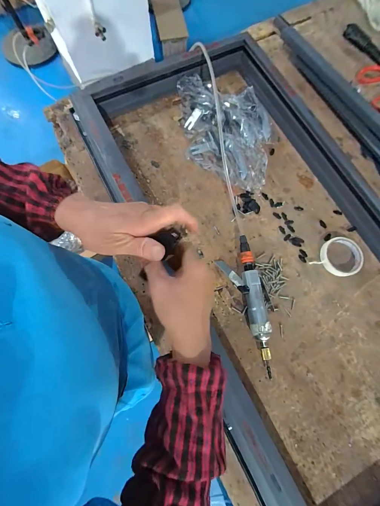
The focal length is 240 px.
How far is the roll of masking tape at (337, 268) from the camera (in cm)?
55.3
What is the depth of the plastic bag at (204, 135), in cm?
62.7
